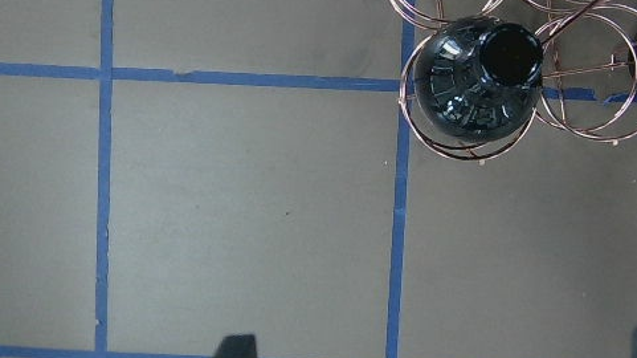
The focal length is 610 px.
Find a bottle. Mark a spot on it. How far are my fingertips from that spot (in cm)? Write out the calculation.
Where the fingertips would meet: at (441, 344), depth ≈ 16.0 cm
Bottle: at (478, 68), depth ≈ 24.8 cm
Ahead = object depth − fingertip depth = 24.8 − 16.0 = 8.8 cm
Right of the fingertips ≈ 2.1 cm
Down from the fingertips ≈ -7.9 cm
Total distance = √(ahead² + right² + down²) = √(8.8² + 2.1² + (-7.9)²) = 12.0 cm
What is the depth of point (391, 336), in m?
0.512
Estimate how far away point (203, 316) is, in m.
0.510
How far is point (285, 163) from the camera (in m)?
0.501
